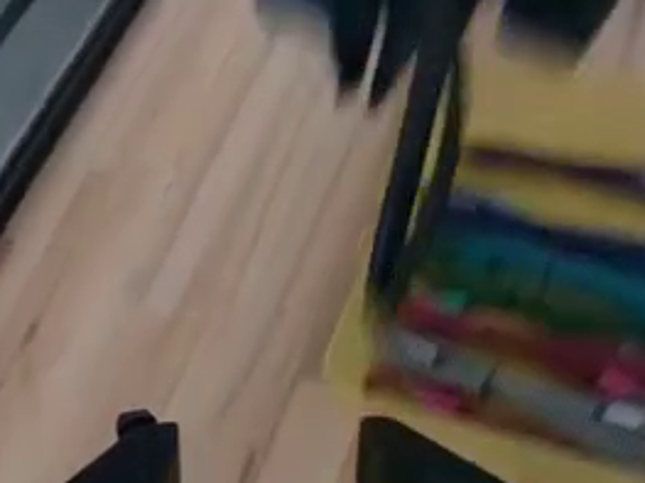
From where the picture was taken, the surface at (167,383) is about 494 mm away.
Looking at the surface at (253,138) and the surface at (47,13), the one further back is the surface at (47,13).
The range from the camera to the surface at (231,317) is 520 mm.
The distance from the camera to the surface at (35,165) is 612 mm.
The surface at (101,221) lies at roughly 577 mm from the camera.
